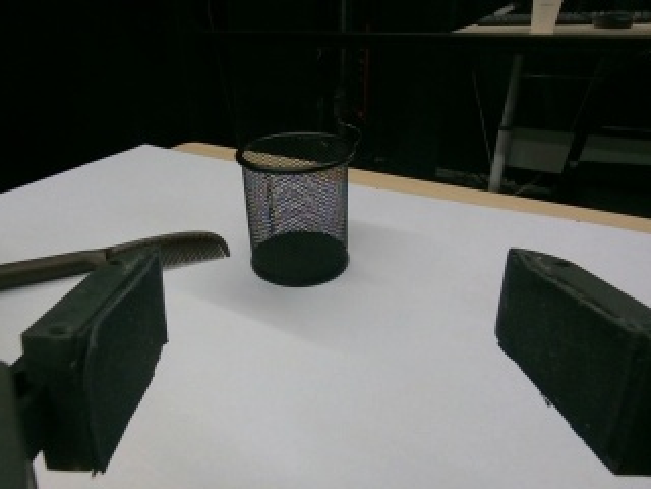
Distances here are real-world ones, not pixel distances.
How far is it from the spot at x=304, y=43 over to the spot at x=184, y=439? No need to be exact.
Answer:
about 121 cm
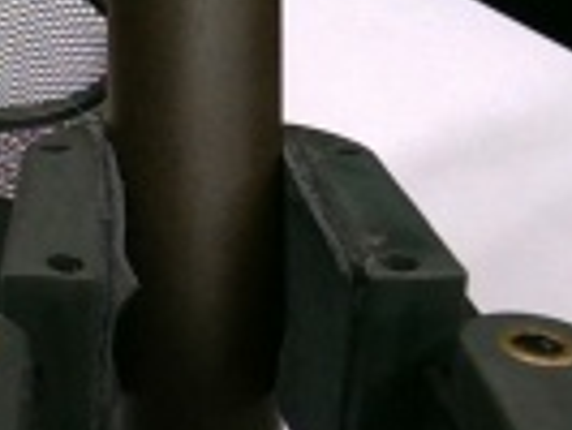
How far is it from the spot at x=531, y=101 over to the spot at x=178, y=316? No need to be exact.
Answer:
about 44 cm
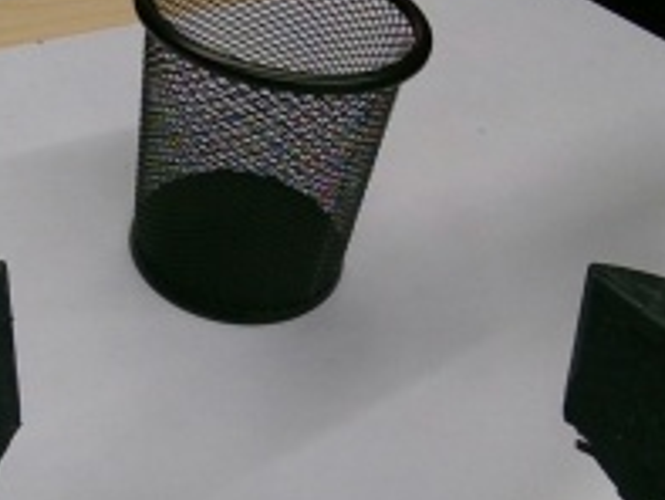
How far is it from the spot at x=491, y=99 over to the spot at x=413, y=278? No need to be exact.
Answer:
about 17 cm
